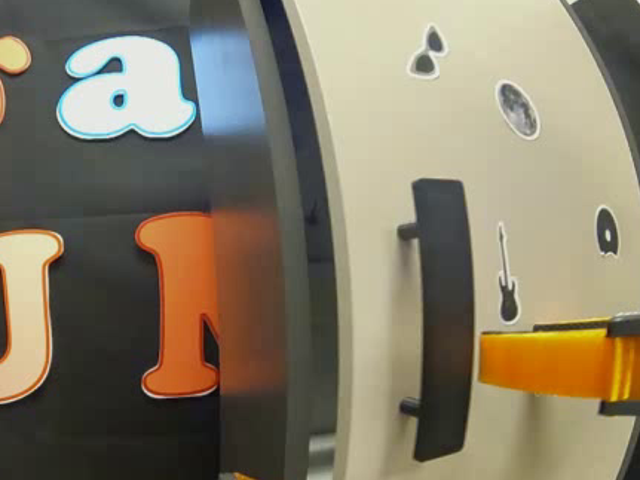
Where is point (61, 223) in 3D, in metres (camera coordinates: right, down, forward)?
(-0.380, -0.031, 0.629)

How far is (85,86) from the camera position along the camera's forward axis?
0.692 meters

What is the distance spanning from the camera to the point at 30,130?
2.115 ft

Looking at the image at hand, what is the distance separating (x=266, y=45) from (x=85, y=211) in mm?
469

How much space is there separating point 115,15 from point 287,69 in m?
0.658

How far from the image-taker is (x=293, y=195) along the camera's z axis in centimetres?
30.0

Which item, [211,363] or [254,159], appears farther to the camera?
[211,363]

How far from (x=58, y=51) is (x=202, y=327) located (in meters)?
0.605

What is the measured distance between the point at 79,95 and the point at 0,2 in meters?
0.343

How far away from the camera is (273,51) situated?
0.320m

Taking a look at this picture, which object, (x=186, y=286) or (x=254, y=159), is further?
(x=186, y=286)

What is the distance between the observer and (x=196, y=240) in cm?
67.4

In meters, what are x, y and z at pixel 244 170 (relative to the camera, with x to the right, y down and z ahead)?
(-0.060, -0.065, 0.384)

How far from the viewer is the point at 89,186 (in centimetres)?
65.4

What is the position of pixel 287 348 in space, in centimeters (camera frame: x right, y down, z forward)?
(-1.8, 7.6, 29.1)

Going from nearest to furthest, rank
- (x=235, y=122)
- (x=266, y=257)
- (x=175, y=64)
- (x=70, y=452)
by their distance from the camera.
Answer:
(x=266, y=257) < (x=235, y=122) < (x=70, y=452) < (x=175, y=64)

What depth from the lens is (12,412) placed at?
56.9 centimetres

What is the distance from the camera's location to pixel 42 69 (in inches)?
26.64

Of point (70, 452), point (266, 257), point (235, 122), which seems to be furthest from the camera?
point (70, 452)

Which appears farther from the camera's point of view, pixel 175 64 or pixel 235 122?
pixel 175 64

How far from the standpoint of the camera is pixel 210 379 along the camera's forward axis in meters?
0.660

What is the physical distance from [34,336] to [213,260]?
299 mm

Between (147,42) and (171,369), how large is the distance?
0.638m
